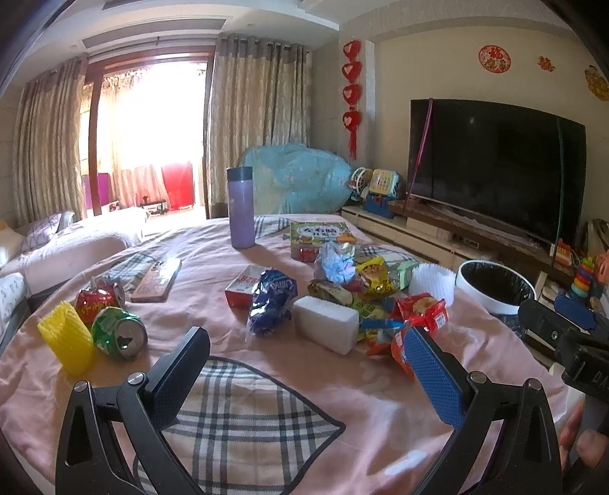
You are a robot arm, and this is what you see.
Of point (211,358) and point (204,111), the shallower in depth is point (211,358).
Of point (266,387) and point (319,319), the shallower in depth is point (266,387).
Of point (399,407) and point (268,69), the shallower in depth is point (399,407).
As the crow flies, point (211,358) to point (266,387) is 78mm.
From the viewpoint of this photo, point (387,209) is 1490mm away.
